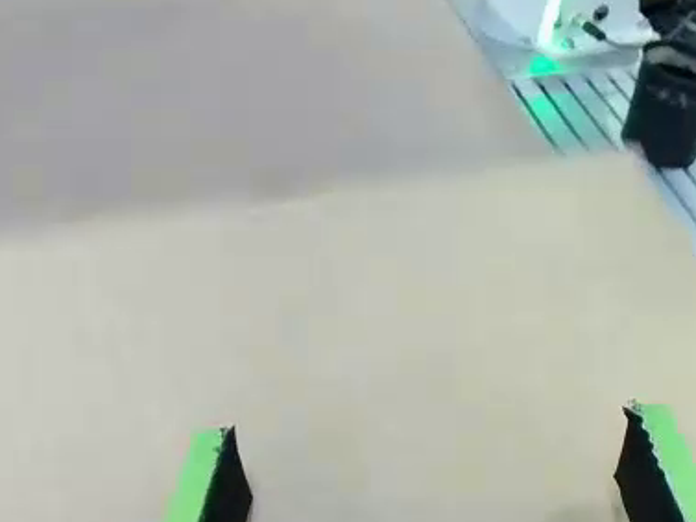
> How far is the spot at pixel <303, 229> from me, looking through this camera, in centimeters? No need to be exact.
22 centimeters
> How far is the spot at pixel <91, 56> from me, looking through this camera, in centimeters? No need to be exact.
50 centimeters
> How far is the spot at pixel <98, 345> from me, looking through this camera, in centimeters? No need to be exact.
19 centimeters
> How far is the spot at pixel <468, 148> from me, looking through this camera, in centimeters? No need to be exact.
39 centimeters
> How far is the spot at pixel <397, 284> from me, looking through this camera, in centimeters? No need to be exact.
20 centimeters
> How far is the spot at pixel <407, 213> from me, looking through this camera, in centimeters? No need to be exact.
23 centimeters
